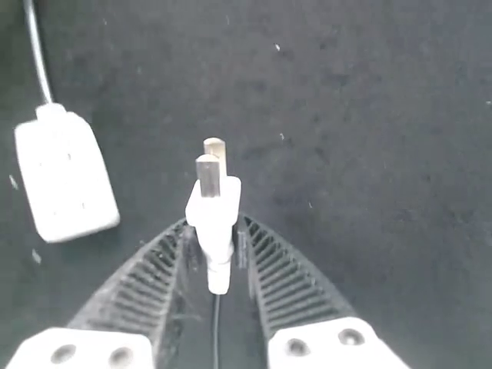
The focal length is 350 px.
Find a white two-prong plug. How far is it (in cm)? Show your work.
Location: (214, 203)
Edges: (185, 212), (237, 218)
Apparent size = sqrt((237 - 185)^2 + (218 - 212)^2) = 52 px
Actual size: about 1.7 cm
Depth = focal length * actual size / apparent size = 350 * 1.7 / 52 = 11.4 cm
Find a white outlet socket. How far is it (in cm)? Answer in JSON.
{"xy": [65, 181], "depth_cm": 15.0}
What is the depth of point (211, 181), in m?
0.109
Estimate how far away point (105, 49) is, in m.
0.174
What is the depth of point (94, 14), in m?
0.175
